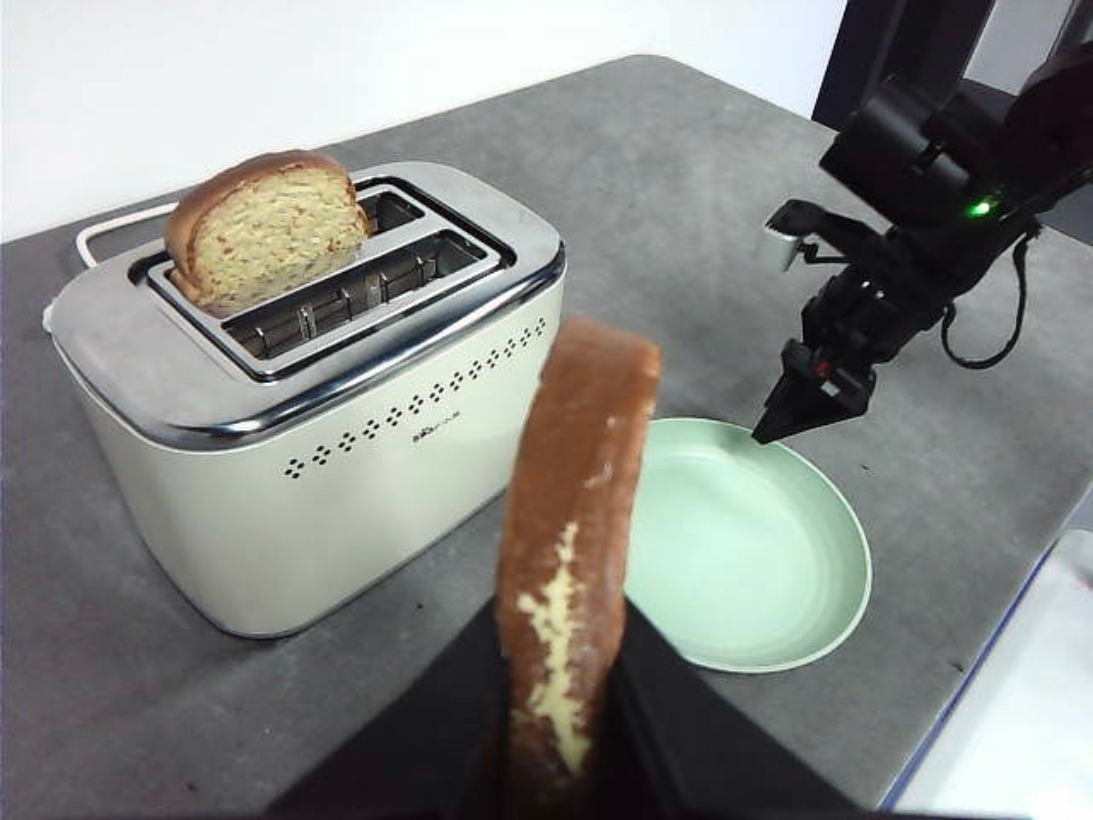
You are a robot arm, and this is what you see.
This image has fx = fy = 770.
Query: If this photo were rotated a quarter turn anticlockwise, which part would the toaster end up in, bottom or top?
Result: bottom
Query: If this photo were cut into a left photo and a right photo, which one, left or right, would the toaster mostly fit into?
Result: left
